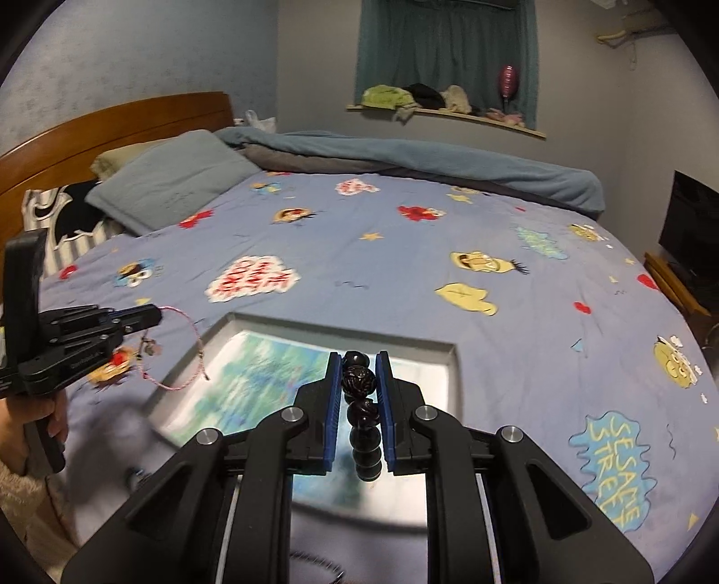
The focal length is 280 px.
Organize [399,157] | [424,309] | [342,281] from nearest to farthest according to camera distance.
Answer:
1. [424,309]
2. [342,281]
3. [399,157]

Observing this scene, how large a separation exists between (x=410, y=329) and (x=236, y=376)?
22.4 cm

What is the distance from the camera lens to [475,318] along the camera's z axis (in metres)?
0.362

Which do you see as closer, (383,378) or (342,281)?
(383,378)

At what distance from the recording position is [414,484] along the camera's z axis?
7.43 inches

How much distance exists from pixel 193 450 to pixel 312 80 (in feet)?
8.388

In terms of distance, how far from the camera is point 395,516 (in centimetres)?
16.4

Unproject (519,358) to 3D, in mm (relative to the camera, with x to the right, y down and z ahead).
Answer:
(204, 80, 296)

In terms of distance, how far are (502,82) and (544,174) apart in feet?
5.871

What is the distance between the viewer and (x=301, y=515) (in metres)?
0.167

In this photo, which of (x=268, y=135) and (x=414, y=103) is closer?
(x=268, y=135)

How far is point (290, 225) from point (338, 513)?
2.022 ft

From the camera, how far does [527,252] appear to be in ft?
1.745

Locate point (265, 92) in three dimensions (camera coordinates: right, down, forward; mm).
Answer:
(-746, -1665, 1749)

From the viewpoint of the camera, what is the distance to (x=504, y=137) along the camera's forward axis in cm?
167.7

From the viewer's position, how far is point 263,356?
1.053 feet

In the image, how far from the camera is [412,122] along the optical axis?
184.8 centimetres
